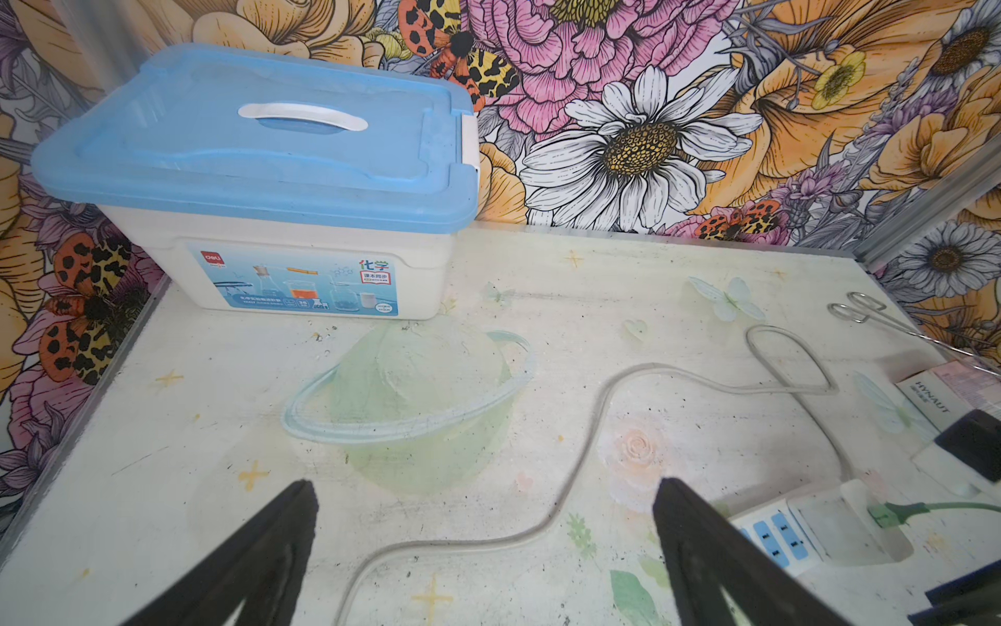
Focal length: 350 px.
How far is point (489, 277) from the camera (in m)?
0.494
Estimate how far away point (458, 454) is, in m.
0.349
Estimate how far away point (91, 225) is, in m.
0.369
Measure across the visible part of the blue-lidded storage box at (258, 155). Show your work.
Physical size ≈ 26.7 cm
Opposite edges: (237, 308), (273, 55)
Size in pixels = √((273 − 237)² + (308 − 55)²) = 256 px
